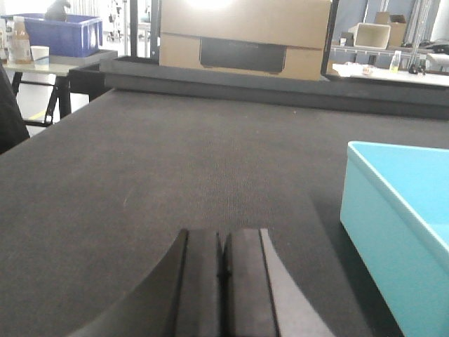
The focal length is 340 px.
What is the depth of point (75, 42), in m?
1.424
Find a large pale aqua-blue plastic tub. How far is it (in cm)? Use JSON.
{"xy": [395, 214], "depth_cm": 29.7}
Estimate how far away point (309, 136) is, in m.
0.743
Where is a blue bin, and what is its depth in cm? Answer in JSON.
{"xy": [77, 38], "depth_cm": 142.1}
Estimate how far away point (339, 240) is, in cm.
39.8
